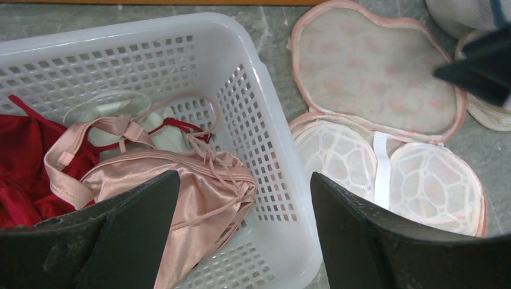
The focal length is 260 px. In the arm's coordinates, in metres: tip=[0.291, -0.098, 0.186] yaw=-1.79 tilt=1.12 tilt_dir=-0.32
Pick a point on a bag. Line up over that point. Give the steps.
Bag: at (217, 189)
Spot straight below the gripper: (223, 187)
Error right in the picture ≈ -0.007 m
Error up in the picture ≈ -0.002 m
Picture right, in the arm's axes = (cos(yaw), sin(yaw)) = (cos(-1.79), sin(-1.79)) = (-0.217, -0.976)
Picture up, in the arm's axes = (-sin(yaw), cos(yaw)) = (0.976, -0.217)
Move = error right × picture right + error up × picture up = -0.007 × (-0.217, -0.976) + (-0.002) × (0.976, -0.217) = (0.000, 0.007) m
Goal = tip + move = (0.291, -0.098) + (0.000, 0.007) = (0.291, -0.091) m
Distance to move = √(0.000² + 0.007²) = 0.007 m
Lined up to begin with (within 0.02 m)? 0.007 < 0.02, so yes
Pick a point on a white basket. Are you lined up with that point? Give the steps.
White basket: at (167, 56)
Spot straight below the gripper: (223, 187)
Error right in the picture ≈ -0.063 m
Error up in the picture ≈ 0.127 m
Picture right, in the arm's axes = (cos(yaw), sin(yaw)) = (cos(-1.79), sin(-1.79)) = (-0.217, -0.976)
Picture up, in the arm's axes = (-sin(yaw), cos(yaw)) = (0.976, -0.217)
Move = error right × picture right + error up × picture up = -0.063 × (-0.217, -0.976) + 0.127 × (0.976, -0.217) = (0.138, 0.034) m
Goal = tip + move = (0.291, -0.098) + (0.138, 0.034) = (0.429, -0.064) m
Distance to move = √(0.138² + 0.034²) = 0.142 m
Lined up (within 0.02 m)? 0.142 ≥ 0.02, so no
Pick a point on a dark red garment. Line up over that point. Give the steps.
Dark red garment: at (31, 205)
Spot straight below the gripper: (223, 187)
Error right in the picture ≈ -0.165 m
Error up in the picture ≈ -0.020 m
Picture right, in the arm's axes = (cos(yaw), sin(yaw)) = (cos(-1.79), sin(-1.79)) = (-0.217, -0.976)
Picture up, in the arm's axes = (-sin(yaw), cos(yaw)) = (0.976, -0.217)
Move = error right × picture right + error up × picture up = -0.165 × (-0.217, -0.976) + (-0.020) × (0.976, -0.217) = (0.016, 0.165) m
Goal = tip + move = (0.291, -0.098) + (0.016, 0.165) = (0.307, 0.067) m
Distance to move = √(0.016² + 0.165²) = 0.166 m
Lined up to begin with (within 0.02 m)? 0.166 ≥ 0.02, so no
